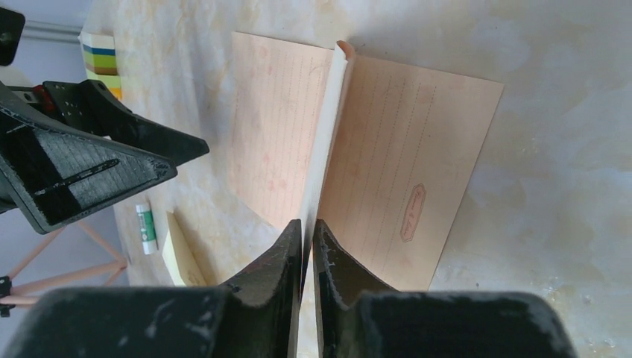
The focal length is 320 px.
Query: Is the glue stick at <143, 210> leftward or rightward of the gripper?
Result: Left
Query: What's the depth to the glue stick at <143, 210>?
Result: Around 19.8 inches
